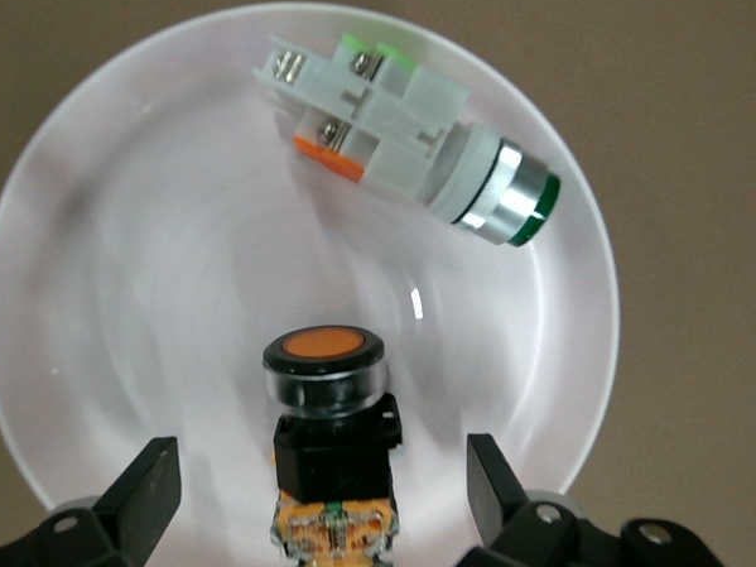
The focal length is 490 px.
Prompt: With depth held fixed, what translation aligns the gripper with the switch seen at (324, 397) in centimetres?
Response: Right 0.3cm, up 2.9cm.

